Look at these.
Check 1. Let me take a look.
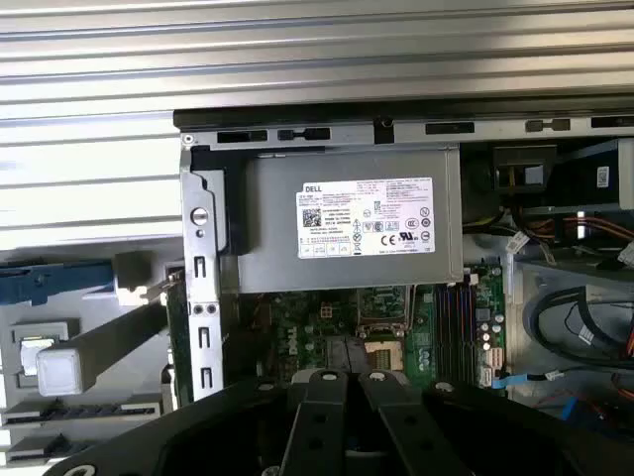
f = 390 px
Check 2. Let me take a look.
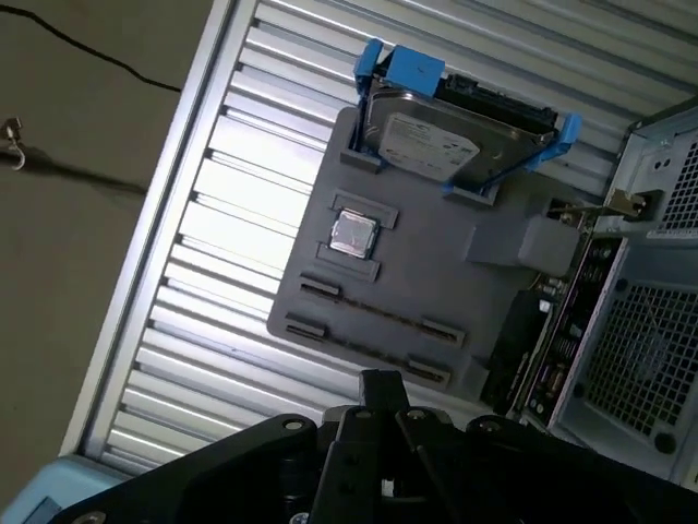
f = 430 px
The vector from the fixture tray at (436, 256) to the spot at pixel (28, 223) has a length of 1216 mm.
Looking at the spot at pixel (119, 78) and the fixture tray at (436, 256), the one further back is the spot at pixel (119, 78).
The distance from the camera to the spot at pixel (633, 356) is 276 mm.
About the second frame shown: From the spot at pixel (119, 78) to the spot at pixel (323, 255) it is 1080 mm.
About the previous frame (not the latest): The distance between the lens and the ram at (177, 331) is 308 mm.
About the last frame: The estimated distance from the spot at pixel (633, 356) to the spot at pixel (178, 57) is 1225 mm.
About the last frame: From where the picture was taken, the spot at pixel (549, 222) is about 234 mm away.
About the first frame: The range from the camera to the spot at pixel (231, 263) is 220 mm.
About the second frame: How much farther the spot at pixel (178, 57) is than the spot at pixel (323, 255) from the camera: 766 mm.
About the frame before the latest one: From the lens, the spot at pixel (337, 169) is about 222 mm away.
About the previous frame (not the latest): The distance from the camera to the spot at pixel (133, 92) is 370 mm.
